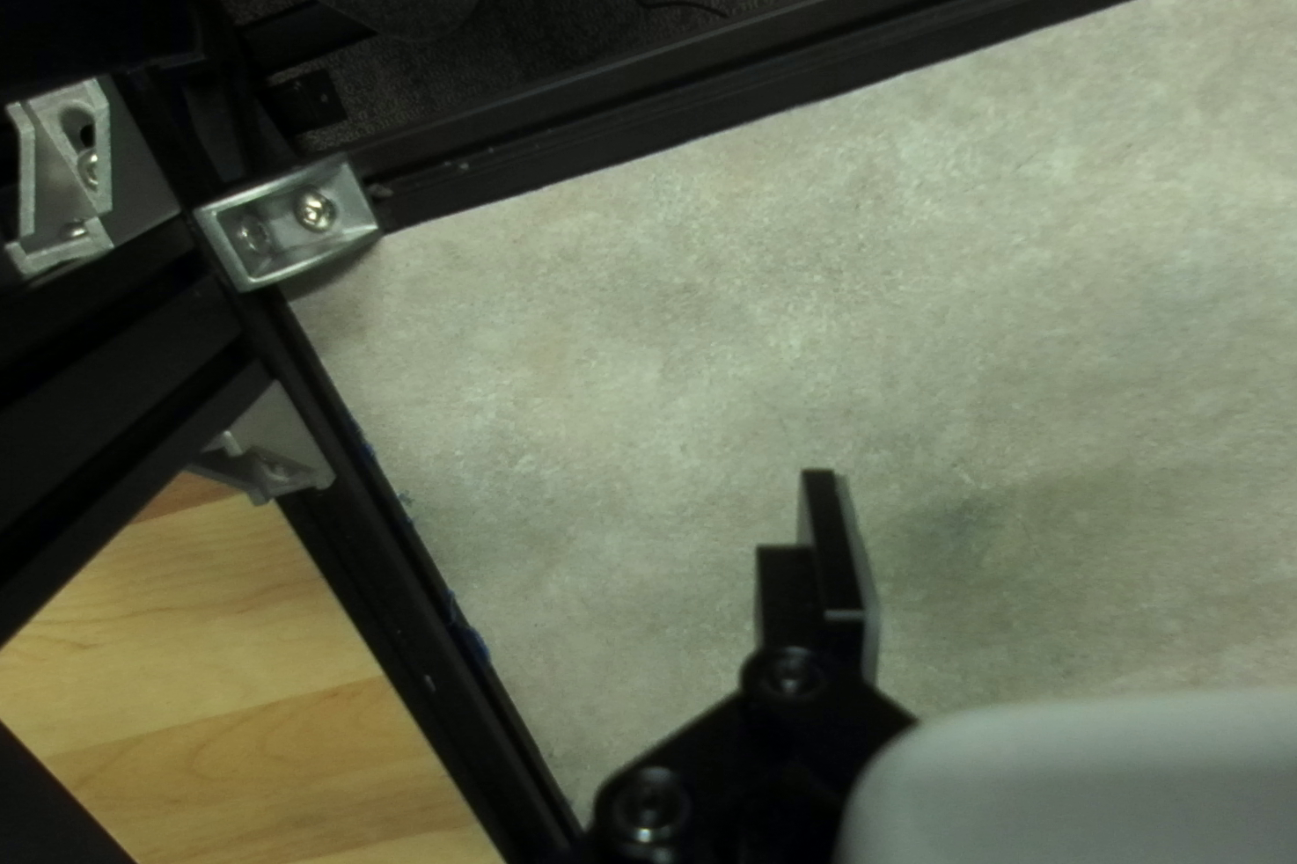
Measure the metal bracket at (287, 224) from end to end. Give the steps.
Actual size ≈ 3.4 cm
Edges: (216, 252), (364, 195)
Size in pixels = √((364 − 216)² + (252 − 195)²) = 159 px
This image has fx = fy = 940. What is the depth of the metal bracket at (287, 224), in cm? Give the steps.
Distance = focal length × actual size / size in pixels = 940 × 3.4 / 159 = 20.1 cm
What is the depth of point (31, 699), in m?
0.29
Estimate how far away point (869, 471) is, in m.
0.26
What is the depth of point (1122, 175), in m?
0.22
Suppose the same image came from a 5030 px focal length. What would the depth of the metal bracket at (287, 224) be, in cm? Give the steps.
Distance = focal length × actual size / size in pixels = 5030 × 3.4 / 159 = 107.6 cm
